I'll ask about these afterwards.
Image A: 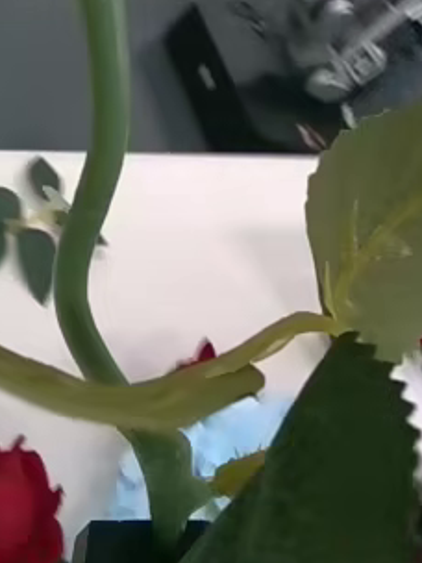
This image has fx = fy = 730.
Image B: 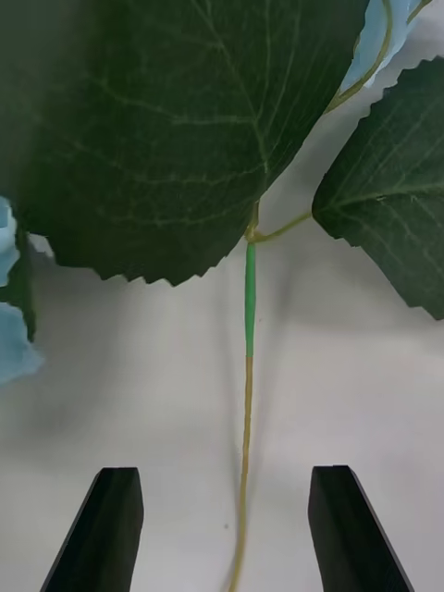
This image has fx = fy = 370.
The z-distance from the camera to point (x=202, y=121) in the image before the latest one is 2.36 m.
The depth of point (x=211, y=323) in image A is 0.63 m.
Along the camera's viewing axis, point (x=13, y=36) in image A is 1.90 m out.
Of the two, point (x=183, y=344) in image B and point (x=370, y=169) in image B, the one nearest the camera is point (x=370, y=169) in image B.
